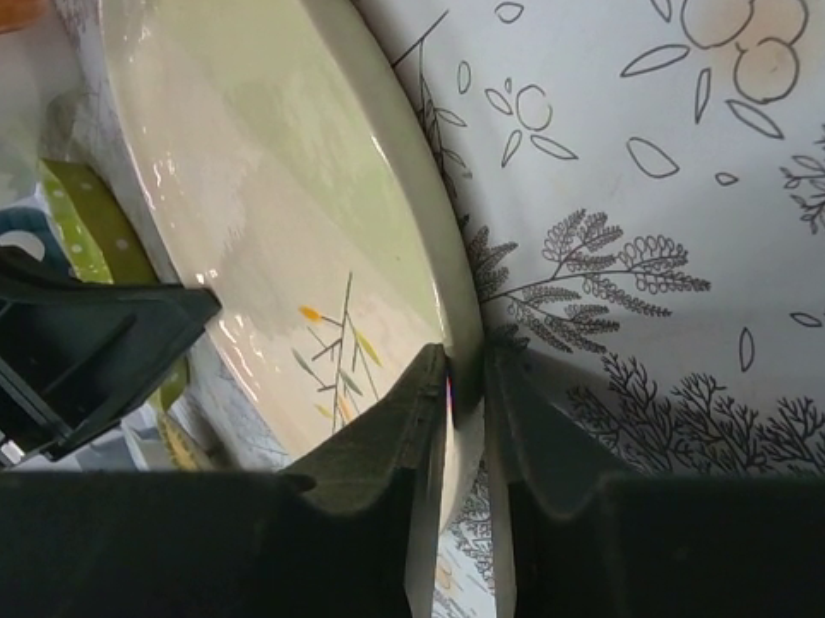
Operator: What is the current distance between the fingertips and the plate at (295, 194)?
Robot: 7.7 cm
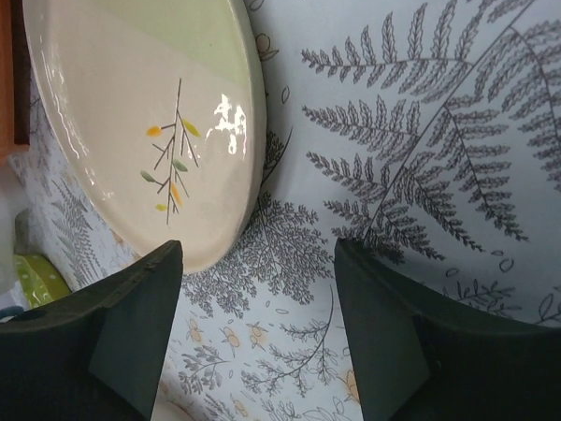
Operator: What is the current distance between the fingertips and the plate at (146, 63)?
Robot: 11.7 cm
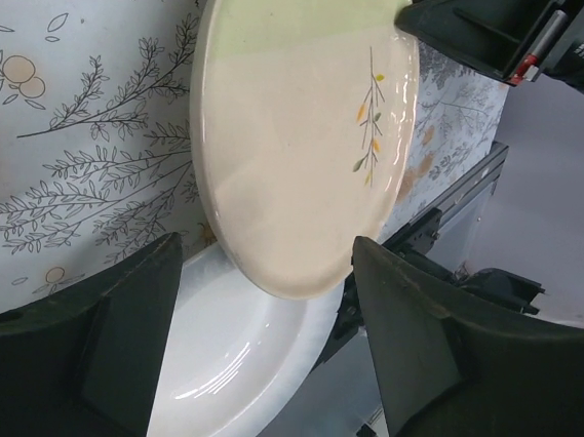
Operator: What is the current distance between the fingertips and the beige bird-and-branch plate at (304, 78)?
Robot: 10.4 cm
